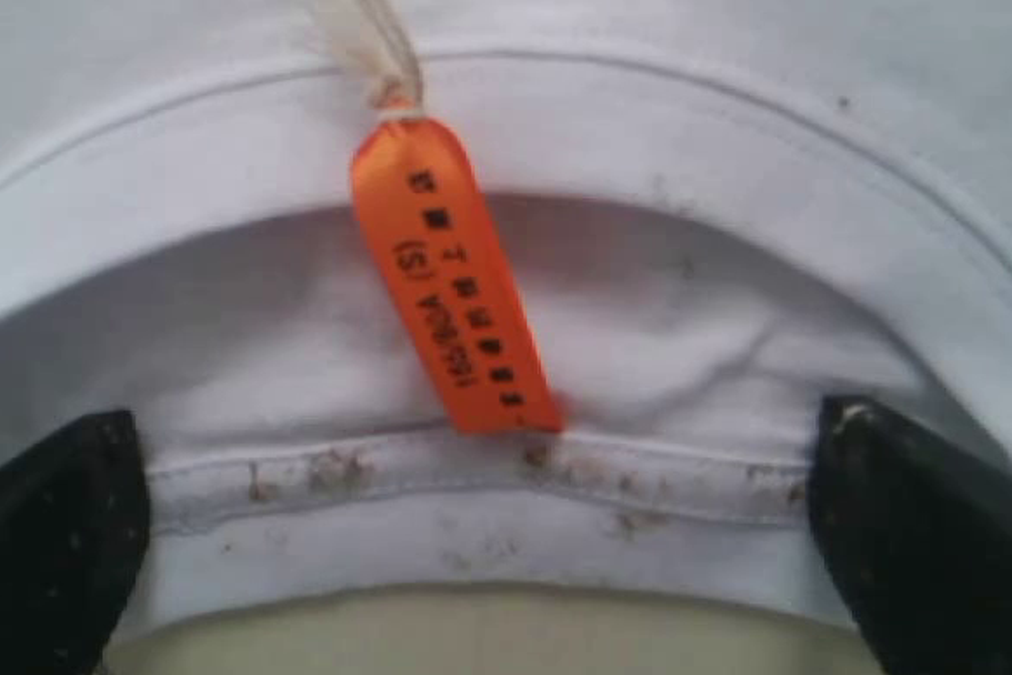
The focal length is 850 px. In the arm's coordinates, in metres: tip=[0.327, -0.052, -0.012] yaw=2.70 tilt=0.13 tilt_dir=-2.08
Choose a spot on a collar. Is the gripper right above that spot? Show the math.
Collar: at (489, 505)
Where the gripper would land: (479, 453)
Offset right in the image ≈ 0.002 m
Offset up in the image ≈ -0.009 m
Image right, in the arm's axes = (cos(yaw), sin(yaw)) = (cos(2.70), sin(2.70)) = (-0.904, 0.427)
Image up, in the arm's axes = (-sin(yaw), cos(yaw)) = (-0.427, -0.904)
Move = offset right × image right + offset up × image up = 0.002 × (-0.904, 0.427) + (-0.009) × (-0.427, -0.904) = (0.002, 0.009) m
Goal = tip + move = (0.327, -0.052) + (0.002, 0.009) = (0.329, -0.043) m
Length of the move = √(0.002² + 0.009²) = 0.009 m
Lined up (within 0.02 m)? 0.009 < 0.02, so yes
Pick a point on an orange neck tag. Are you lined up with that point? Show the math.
Orange neck tag: at (451, 279)
Where the gripper would land: (479, 453)
Offset right in the image ≈ -0.003 m
Offset up in the image ≈ 0.030 m
Image right, in the arm's axes = (cos(yaw), sin(yaw)) = (cos(2.70), sin(2.70)) = (-0.904, 0.427)
Image up, in the arm's axes = (-sin(yaw), cos(yaw)) = (-0.427, -0.904)
Move = offset right × image right + offset up × image up = -0.003 × (-0.904, 0.427) + 0.030 × (-0.427, -0.904) = (-0.010, -0.028) m
Goal = tip + move = (0.327, -0.052) + (-0.010, -0.028) = (0.317, -0.080) m
Length of the move = √((-0.010)² + (-0.028)²) = 0.030 m
Lined up (within 0.02 m)? 0.030 ≥ 0.02, so no
